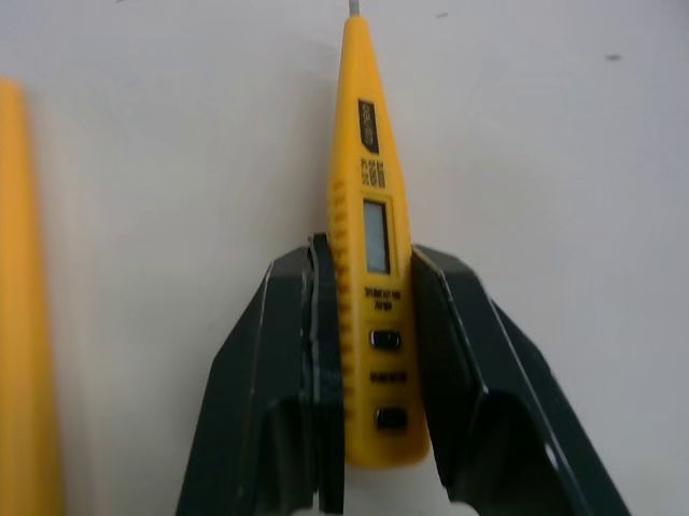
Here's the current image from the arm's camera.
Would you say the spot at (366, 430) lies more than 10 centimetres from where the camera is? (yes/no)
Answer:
no
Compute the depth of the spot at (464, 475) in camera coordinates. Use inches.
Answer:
approximately 2.5 inches
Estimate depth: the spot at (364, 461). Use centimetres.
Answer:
approximately 7.1 centimetres
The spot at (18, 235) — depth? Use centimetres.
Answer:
approximately 10.3 centimetres
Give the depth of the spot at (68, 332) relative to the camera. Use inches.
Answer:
approximately 3.7 inches
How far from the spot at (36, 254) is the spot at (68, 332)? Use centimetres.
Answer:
approximately 2.4 centimetres
